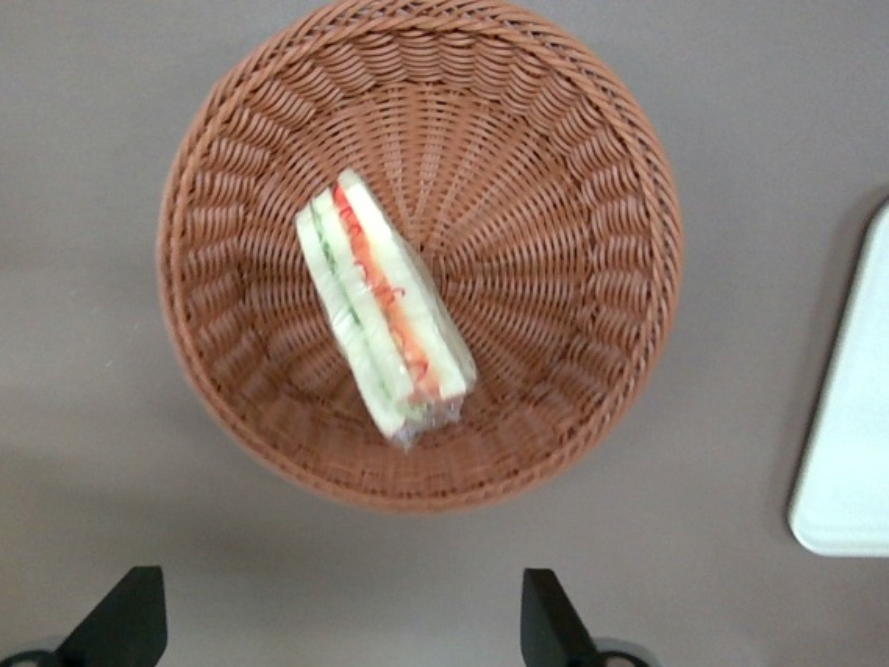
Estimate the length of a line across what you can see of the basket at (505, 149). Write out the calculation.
Physical span ≈ 28.9 cm
Opposite edges: (158, 256), (681, 256)
Span in the image = 681 - 158 = 523 px
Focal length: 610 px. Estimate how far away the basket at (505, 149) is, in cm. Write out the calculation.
Depth = focal length × physical span / span in the image = 610 × 28.9 / 523 = 33.7 cm
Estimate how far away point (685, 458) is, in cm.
43.4
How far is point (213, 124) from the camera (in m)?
0.31
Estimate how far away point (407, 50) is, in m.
0.32
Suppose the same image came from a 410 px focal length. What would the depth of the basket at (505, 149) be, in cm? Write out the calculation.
Depth = focal length × physical span / span in the image = 410 × 28.9 / 523 = 22.7 cm
